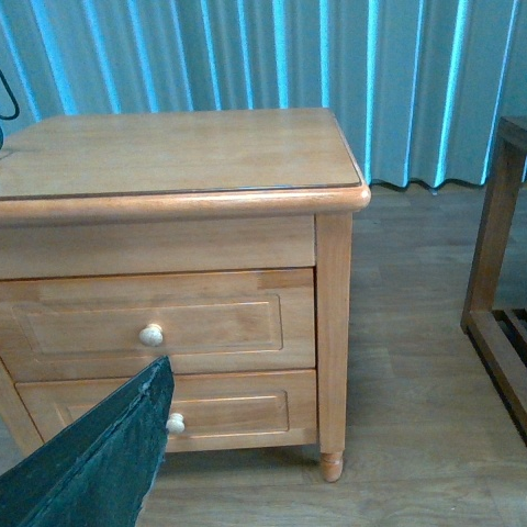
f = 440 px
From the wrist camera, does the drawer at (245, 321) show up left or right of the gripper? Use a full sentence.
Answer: To line up with the drawer at (245, 321), the gripper must shift left.
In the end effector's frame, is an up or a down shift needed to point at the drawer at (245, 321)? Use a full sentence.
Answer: In gripper coordinates, pointing straight at the drawer at (245, 321) requires the gripper to move down.
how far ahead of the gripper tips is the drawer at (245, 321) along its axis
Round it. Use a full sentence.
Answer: The remaining forward travel before the fingers are even with the drawer at (245, 321) is 0.33 meters.
